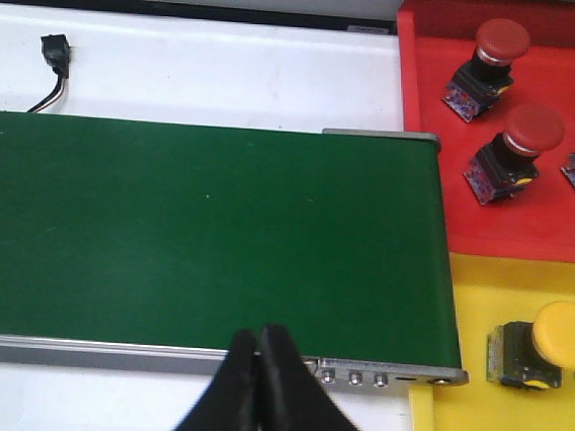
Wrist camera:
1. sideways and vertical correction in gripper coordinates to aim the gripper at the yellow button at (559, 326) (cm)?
15.6 cm right / 7.0 cm down
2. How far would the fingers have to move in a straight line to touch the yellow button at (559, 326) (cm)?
roughly 21.9 cm
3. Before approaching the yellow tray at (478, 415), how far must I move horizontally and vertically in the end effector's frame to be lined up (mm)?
136 mm right / 150 mm down
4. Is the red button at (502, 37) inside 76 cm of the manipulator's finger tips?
yes
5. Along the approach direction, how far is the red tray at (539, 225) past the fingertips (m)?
roughly 0.261 m
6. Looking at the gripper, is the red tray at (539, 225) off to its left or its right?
right
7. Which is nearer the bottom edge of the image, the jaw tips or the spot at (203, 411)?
the spot at (203, 411)
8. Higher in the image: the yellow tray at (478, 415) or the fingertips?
the fingertips
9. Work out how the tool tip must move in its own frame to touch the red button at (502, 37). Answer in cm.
17.1 cm right / 7.4 cm up / 29.1 cm forward
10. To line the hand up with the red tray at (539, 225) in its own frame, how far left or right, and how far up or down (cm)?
20.7 cm right / 5.8 cm down
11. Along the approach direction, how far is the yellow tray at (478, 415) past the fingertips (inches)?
roughly 6.3 in
